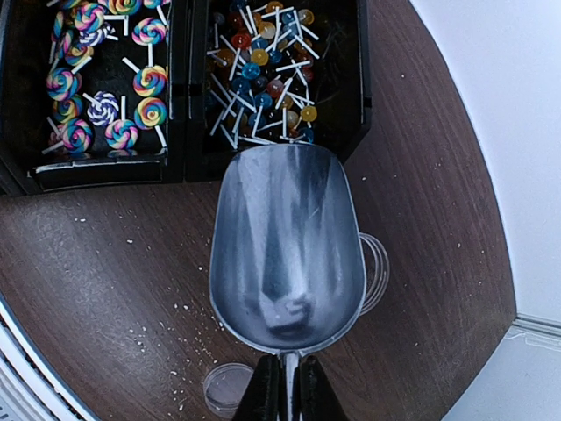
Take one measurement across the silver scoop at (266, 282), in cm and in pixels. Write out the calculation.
Actual span: about 5.5 cm
Endpoints: (209, 282), (365, 282)
Span in the image = 365 - 209 = 156 px
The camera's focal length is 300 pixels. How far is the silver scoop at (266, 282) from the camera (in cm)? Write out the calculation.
Depth = focal length * actual span / span in the image = 300 * 5.5 / 156 = 10.6 cm
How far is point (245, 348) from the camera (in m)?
0.291
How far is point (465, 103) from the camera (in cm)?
44.9
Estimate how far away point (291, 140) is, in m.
0.239
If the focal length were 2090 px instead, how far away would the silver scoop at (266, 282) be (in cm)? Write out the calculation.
Depth = focal length * actual span / span in the image = 2090 * 5.5 / 156 = 73.7 cm
